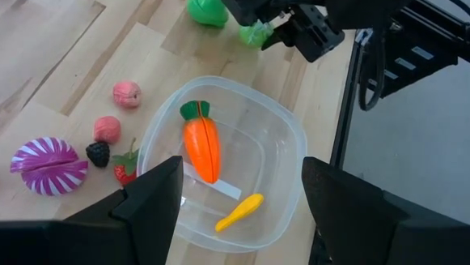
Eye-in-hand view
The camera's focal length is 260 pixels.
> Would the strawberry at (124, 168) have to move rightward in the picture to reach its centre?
Yes.
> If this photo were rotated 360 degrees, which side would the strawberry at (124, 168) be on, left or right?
Left.
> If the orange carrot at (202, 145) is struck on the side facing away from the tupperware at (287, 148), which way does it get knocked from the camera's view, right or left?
Right.
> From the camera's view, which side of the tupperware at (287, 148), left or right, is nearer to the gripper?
Left.
